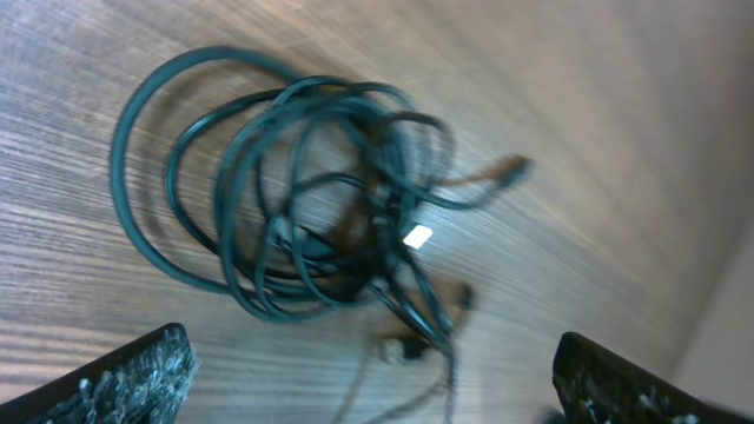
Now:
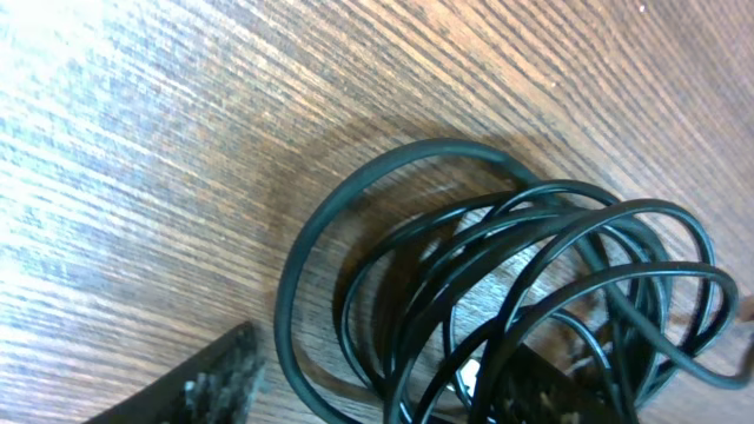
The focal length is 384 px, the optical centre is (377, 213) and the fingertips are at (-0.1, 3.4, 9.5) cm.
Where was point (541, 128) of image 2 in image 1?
[298, 40]
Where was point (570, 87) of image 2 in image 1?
[314, 8]
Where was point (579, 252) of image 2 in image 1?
[348, 132]
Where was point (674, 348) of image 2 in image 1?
[413, 186]
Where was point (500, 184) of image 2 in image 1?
[274, 83]
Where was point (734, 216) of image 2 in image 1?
[466, 103]
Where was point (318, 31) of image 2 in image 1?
out of view
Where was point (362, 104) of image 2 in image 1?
[142, 22]
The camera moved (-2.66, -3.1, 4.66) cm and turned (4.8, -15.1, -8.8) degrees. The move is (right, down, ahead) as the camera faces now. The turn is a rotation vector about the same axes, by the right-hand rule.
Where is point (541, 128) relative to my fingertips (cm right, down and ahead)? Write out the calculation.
In image 1: (298, 40)
Lens distortion: small
With the camera's turn undone = (298, 40) rotated by (-4.8, 15.1, 8.8) degrees = (425, 77)
Parallax in x = 425 - 541 = -116 px
Pixels from centre = 425 - 377 = 48 px
Depth = (focal length * move right - pixels from centre * move ahead) / parallax = (384 * (-2.66) - 48 * 4.66) / (-116) = (-1021.44 - 223.68) / (-116) = -1245.12 / (-116) = 10.7 cm
Right of the camera = (x - centre x) * depth / focal length = (541 - 377) * 10.7 / 384 = 4.6 cm
Down from the camera = (y - centre y) * depth / focal length = (128 - 213) * 10.7 / 384 = -2.4 cm
From the fingertips = (right, down, depth) - fingertips = (4.6, -2.4, 10.7) - (-0.1, 3.4, 9.5) = (4.7, -5.8, 1.2) cm
Would the fingertips close on that exact spot? no
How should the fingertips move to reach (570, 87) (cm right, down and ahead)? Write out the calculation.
In image 1: (314, 8)
Lens distortion: small
With the camera's turn undone = (314, 8) rotated by (-4.8, 15.1, 8.8) degrees = (445, 48)
Parallax in x = 445 - 570 = -125 px
Pixels from centre = 445 - 377 = 68 px
Depth = (focal length * move right - pixels from centre * move ahead) / parallax = (384 * (-2.66) - 68 * 4.66) / (-125) = (-1021.44 - 316.88) / (-125) = -1338.32 / (-125) = 10.7 cm
Right of the camera = (x - centre x) * depth / focal length = (570 - 377) * 10.7 / 384 = 5.4 cm
Down from the camera = (y - centre y) * depth / focal length = (87 - 213) * 10.7 / 384 = -3.5 cm
From the fingertips = (right, down, depth) - fingertips = (5.4, -3.5, 10.7) - (-0.1, 3.4, 9.5) = (5.5, -6.9, 1.2) cm
Would the fingertips close on that exact spot? no
